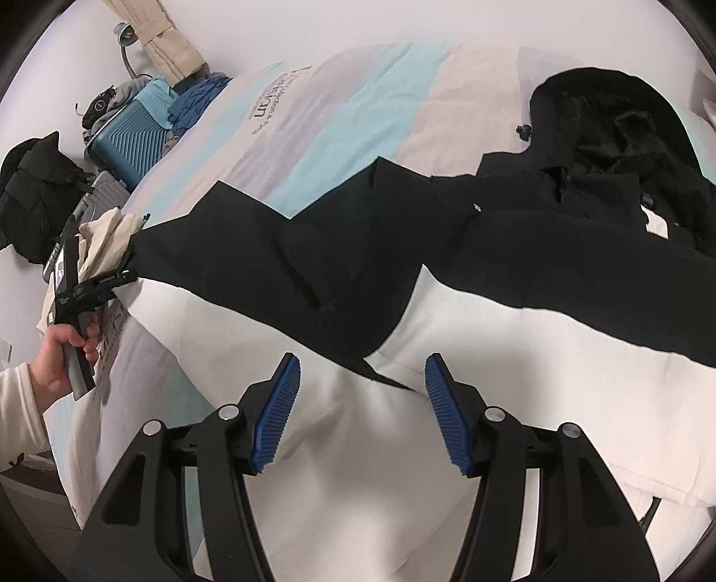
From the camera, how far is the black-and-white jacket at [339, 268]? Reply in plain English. It's 23.5 cm away.
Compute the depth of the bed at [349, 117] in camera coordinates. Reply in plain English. Maybe 38.0 cm.
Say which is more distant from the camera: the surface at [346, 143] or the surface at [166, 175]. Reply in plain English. The surface at [166, 175] lies farther out.
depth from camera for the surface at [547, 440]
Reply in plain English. I'd estimate 6.2 cm.
